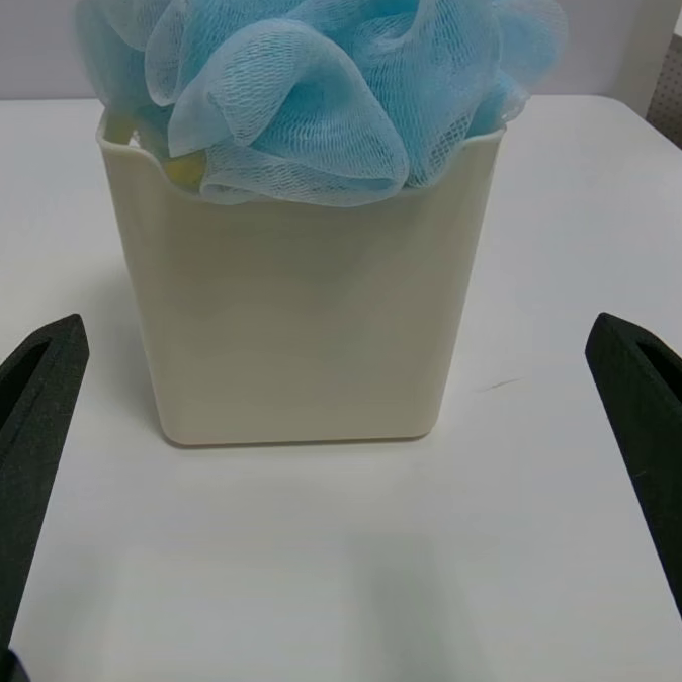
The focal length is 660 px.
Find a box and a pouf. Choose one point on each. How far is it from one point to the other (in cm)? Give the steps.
Box: pixel (300, 318), depth ≈ 21.4 cm
Pouf: pixel (313, 81), depth ≈ 15.4 cm
Offset in the image plane ≈ 5.2 cm
Depth offset = 21.4 - 15.4 = 6.0 cm
Distance = √(offset in the image plane² + depth offset²) = √(5.2² + 6.0²) = 7.9 cm
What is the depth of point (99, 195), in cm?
44.8
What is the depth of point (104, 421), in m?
0.273
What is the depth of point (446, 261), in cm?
20.3
